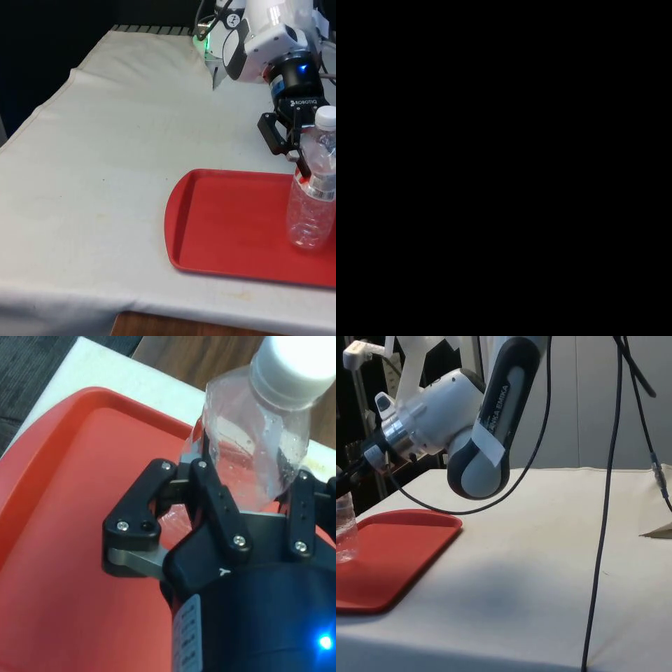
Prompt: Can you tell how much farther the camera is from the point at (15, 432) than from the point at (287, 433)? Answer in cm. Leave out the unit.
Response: 104.7

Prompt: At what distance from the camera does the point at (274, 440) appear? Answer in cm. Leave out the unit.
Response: 18.9

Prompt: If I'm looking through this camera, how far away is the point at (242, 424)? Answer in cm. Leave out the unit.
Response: 19.3

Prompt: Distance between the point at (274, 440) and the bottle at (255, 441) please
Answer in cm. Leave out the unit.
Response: 0.9

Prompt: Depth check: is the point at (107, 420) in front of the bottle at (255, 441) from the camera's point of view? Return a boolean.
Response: false

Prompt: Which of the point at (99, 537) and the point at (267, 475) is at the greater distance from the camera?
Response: point at (99, 537)

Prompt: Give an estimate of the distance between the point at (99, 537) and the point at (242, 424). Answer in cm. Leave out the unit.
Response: 21.7

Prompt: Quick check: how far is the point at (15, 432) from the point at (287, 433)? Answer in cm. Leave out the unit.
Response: 116.6

